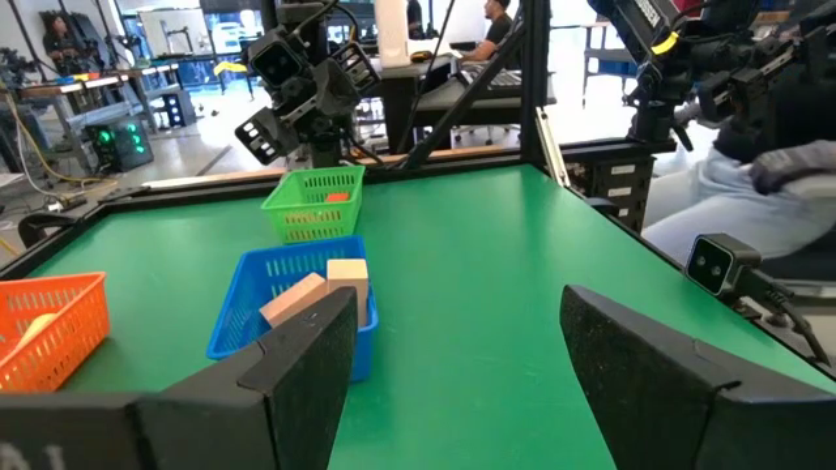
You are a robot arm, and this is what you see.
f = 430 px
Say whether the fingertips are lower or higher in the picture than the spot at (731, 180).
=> In the picture, the fingertips appear lower than the spot at (731, 180).
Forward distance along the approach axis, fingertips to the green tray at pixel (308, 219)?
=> Along the gripper's pointing direction, the green tray at pixel (308, 219) lies ahead of the fingertips by 0.40 metres.
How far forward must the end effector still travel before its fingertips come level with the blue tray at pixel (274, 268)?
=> Moving straight along its axis, the tool tip reaches the level of the blue tray at pixel (274, 268) after 0.27 metres.
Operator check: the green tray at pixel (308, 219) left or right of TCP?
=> The side of the gripper that the green tray at pixel (308, 219) is on is the left.
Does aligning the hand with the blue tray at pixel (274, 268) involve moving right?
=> no
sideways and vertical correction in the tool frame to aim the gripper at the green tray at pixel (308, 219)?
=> The in-plane displacement from the gripper axis to the green tray at pixel (308, 219) amounts to 0.15 metres to the left and 0.10 metres down.
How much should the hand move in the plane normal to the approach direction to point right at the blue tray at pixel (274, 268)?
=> To center the blue tray at pixel (274, 268) on the tool axis, the gripper moves 0.15 metres to the left and 0.11 metres down.
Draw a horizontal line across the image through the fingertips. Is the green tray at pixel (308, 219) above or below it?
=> In the image, the green tray at pixel (308, 219) is above the fingertips.
